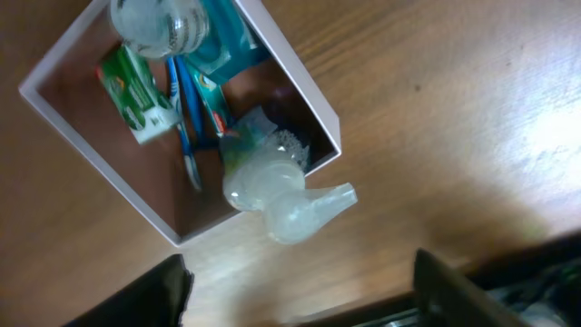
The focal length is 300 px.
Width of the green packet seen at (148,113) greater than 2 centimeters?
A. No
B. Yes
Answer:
B
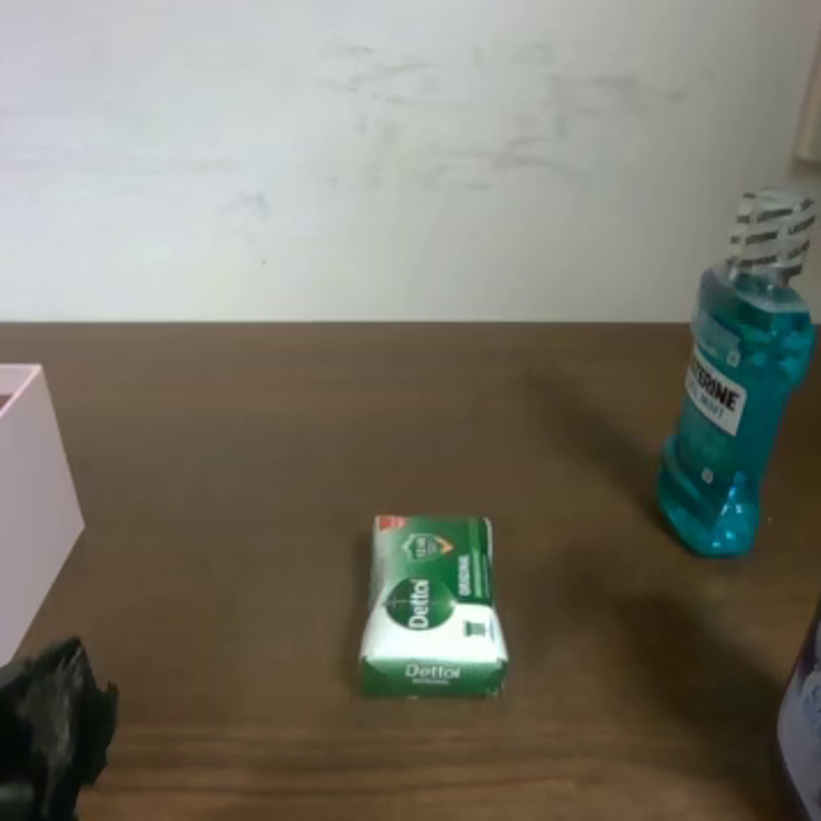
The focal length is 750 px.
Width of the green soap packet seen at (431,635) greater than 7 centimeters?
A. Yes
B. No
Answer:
B
